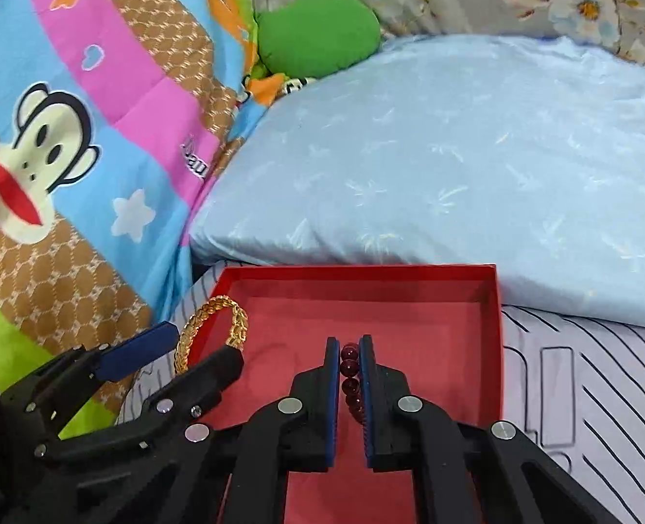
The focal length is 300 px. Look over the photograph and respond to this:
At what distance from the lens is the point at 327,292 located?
0.262 meters

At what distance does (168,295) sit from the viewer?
36.6cm

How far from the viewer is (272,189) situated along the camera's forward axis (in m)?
0.360

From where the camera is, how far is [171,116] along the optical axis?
1.185 ft

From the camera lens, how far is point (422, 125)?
1.160 feet

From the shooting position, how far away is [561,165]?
0.766 feet

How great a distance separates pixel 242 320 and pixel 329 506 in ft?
0.475

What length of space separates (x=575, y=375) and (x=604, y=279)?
77mm

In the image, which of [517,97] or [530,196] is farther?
[517,97]

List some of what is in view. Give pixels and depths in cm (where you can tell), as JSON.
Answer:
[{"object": "bright cartoon blanket", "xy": [81, 165]}, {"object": "red tray", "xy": [349, 273], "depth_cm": 23.4}, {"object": "dark red bead bracelet", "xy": [349, 369]}, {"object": "grey striped sheet", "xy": [616, 408]}, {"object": "bangle", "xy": [213, 308]}]

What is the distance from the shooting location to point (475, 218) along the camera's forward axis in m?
0.233

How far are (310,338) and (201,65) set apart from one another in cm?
45.7

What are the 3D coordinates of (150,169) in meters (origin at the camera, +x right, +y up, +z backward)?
(-0.225, 0.121, -0.334)

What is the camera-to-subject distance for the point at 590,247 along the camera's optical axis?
0.173m

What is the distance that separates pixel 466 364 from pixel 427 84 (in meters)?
0.477

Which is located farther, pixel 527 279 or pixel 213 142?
pixel 213 142

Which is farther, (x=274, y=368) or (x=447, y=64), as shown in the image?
(x=447, y=64)

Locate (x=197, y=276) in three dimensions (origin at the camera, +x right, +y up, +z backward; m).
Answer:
(-0.177, -0.019, -0.399)
